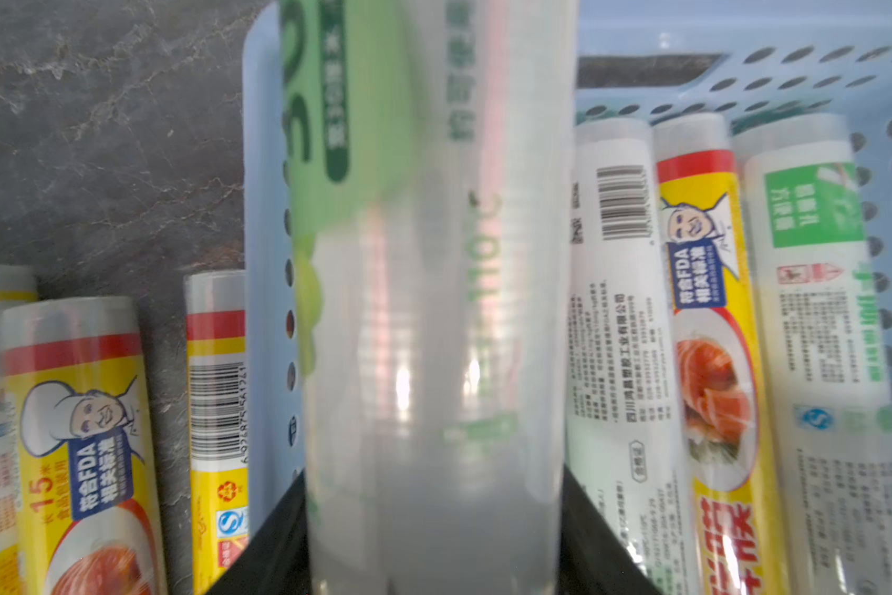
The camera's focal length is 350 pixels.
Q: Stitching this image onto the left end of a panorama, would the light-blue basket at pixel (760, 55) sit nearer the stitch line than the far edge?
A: yes
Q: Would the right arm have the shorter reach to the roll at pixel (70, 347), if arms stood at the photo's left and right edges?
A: no
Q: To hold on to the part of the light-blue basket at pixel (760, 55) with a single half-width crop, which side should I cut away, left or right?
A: left
